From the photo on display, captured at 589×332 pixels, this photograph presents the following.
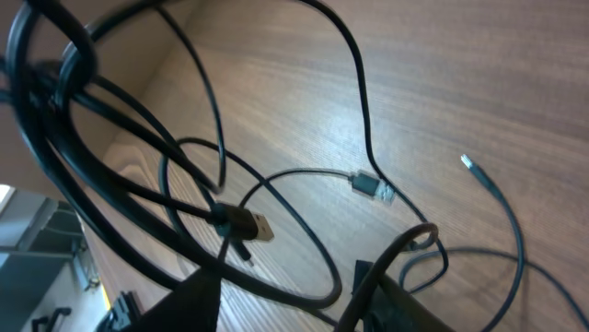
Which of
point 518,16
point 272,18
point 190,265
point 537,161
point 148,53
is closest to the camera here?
point 537,161

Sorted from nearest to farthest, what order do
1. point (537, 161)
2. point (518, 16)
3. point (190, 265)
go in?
1. point (537, 161)
2. point (518, 16)
3. point (190, 265)

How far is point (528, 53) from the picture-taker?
30.4 centimetres

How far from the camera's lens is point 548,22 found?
0.303 metres

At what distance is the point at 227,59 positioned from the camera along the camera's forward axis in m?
0.605

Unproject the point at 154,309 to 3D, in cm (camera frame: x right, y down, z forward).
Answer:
(-2.9, 3.0, 6.2)

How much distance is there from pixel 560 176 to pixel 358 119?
0.685 feet

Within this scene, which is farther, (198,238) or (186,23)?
(186,23)

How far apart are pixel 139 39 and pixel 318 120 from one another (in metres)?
0.556

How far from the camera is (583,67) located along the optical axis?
0.901 ft

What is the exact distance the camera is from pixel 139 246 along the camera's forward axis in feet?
1.824

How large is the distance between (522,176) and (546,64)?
0.119m

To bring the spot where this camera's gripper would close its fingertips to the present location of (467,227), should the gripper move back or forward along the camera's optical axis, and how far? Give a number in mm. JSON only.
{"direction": "forward", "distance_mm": 187}

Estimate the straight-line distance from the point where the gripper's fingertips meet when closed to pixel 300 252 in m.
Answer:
0.284

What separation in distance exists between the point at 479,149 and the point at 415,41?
0.169 metres

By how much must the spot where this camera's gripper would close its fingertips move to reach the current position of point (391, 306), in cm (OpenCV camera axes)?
(2.3, -0.3, -2.8)

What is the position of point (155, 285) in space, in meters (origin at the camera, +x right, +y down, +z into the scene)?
(-0.228, 0.201, 0.496)

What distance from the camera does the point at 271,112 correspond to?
18.99 inches

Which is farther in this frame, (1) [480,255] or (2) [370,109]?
(2) [370,109]

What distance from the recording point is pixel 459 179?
299 mm

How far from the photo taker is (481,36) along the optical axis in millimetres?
337

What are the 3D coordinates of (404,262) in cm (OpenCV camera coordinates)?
(11.4, 9.8, 30.1)

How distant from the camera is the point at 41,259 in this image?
2.053 meters

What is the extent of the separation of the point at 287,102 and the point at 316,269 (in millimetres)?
253

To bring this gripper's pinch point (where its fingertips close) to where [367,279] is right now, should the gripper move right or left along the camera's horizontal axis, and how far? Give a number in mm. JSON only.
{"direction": "right", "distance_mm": 21}

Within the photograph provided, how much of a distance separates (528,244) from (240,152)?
0.382 m

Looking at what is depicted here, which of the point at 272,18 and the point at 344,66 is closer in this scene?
the point at 344,66
